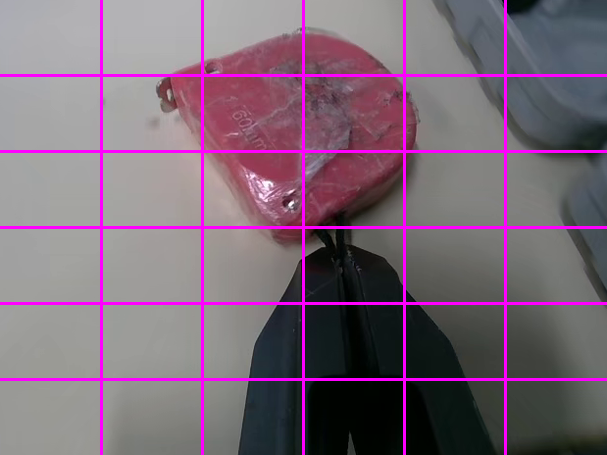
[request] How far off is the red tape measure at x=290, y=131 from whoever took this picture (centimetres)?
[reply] 9.7 cm.
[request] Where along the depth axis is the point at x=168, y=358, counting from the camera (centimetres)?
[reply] 9.0 cm.
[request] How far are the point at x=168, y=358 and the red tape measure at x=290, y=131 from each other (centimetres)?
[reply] 6.2 cm.
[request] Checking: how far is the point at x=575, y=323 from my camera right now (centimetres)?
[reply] 9.8 cm.
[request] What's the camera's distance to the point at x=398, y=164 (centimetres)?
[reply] 9.8 cm.
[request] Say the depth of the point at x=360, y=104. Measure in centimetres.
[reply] 10.3 cm.
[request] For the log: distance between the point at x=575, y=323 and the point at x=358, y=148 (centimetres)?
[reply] 7.2 cm.
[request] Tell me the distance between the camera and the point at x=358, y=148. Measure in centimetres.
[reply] 9.8 cm.
